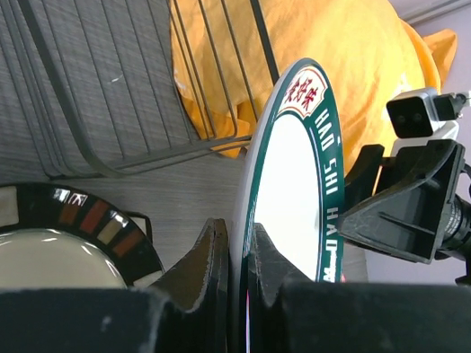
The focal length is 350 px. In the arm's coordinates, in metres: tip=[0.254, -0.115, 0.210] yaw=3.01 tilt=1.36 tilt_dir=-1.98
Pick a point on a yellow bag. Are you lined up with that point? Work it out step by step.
Yellow bag: pixel (329, 14)
Going straight down, the gripper lands at: (45, 255)
Offset right in the picture ~ 0.244 m
Offset up in the picture ~ 0.329 m
Picture right, in the arm's axes = (cos(yaw), sin(yaw)) = (cos(3.01), sin(3.01)) = (-0.991, 0.131)
Picture up, in the arm's axes = (-sin(yaw), cos(yaw)) = (-0.131, -0.991)
Move = offset right * picture right + offset up * picture up = 0.244 * (-0.991, 0.131) + 0.329 * (-0.131, -0.991) = (-0.285, -0.294) m
Target = tip + move = (0.254, -0.115) + (-0.285, -0.294) = (-0.031, -0.409) m
Distance to move = sqrt((-0.285)**2 + (-0.294)**2) = 0.409 m
Lined up (within 0.02 m)? 0.409 >= 0.02, so no
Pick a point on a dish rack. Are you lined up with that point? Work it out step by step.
Dish rack: pixel (84, 30)
Going straight down, the gripper lands at: (45, 255)
Offset right in the picture ~ 0.002 m
Offset up in the picture ~ 0.210 m
Picture right, in the arm's axes = (cos(yaw), sin(yaw)) = (cos(3.01), sin(3.01)) = (-0.991, 0.131)
Picture up, in the arm's axes = (-sin(yaw), cos(yaw)) = (-0.131, -0.991)
Move = offset right * picture right + offset up * picture up = 0.002 * (-0.991, 0.131) + 0.210 * (-0.131, -0.991) = (-0.029, -0.208) m
Target = tip + move = (0.254, -0.115) + (-0.029, -0.208) = (0.225, -0.323) m
Distance to move = sqrt((-0.029)**2 + (-0.208)**2) = 0.210 m
Lined up (within 0.02 m)? 0.210 >= 0.02, so no
